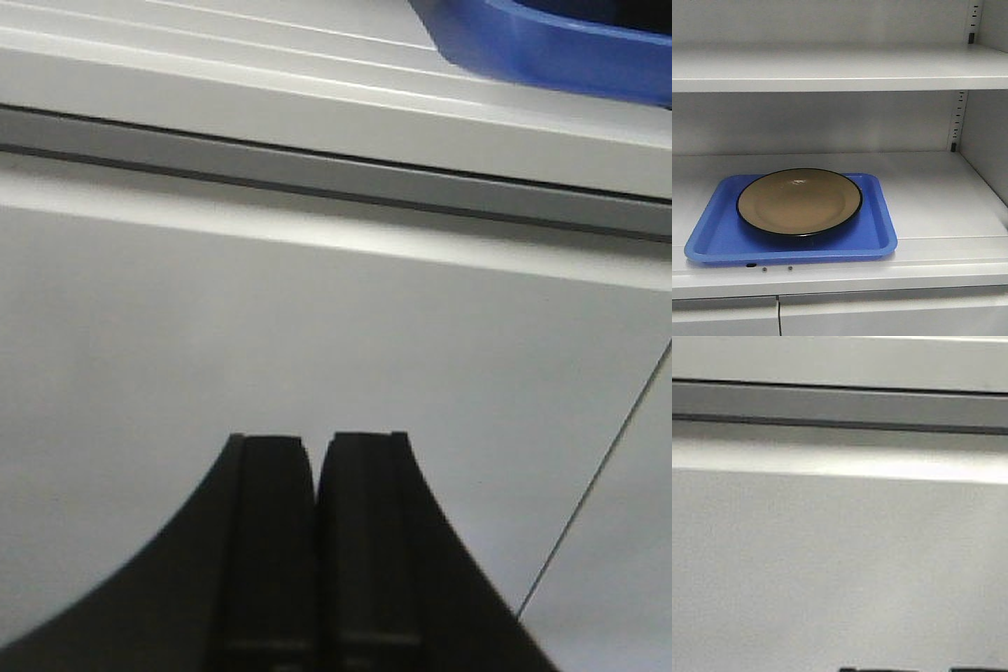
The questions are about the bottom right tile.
<question>What is the Euclidean distance between point (x=794, y=436) and point (x=993, y=478)? Give it in centimetres.</question>
<answer>9.6 cm.</answer>
<question>For point (x=957, y=365) and point (x=690, y=594), which is farther from the camera?</question>
<answer>Point (x=690, y=594).</answer>
<question>Check: point (x=999, y=564) nearer than 19 cm to camera? (yes/no)</question>
<answer>No.</answer>
<question>Under 50 cm from the camera, point (x=947, y=616)? (yes/no)</question>
<answer>Yes.</answer>
<question>Distance from point (x=957, y=365) to point (x=999, y=564)? Give it in centimetres.</question>
<answer>10.4 cm.</answer>
